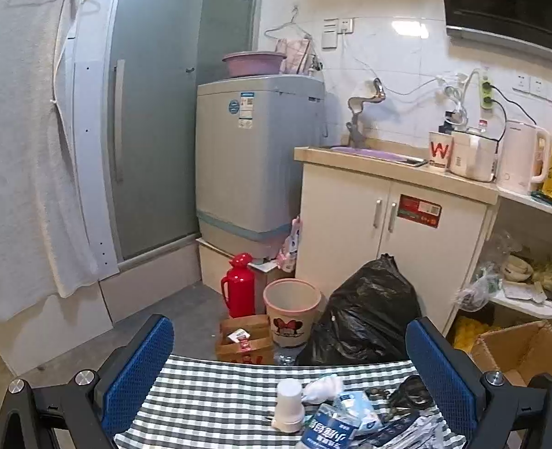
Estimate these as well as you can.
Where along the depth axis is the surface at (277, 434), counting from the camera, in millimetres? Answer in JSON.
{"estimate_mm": 326}
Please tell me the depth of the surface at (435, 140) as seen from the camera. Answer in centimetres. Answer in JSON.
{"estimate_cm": 78}
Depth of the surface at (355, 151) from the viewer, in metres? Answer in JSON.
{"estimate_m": 1.09}
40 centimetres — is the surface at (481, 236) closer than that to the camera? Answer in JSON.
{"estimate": false}
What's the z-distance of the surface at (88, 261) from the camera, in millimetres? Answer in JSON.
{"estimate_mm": 964}
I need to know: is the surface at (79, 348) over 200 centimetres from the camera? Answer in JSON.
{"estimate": false}
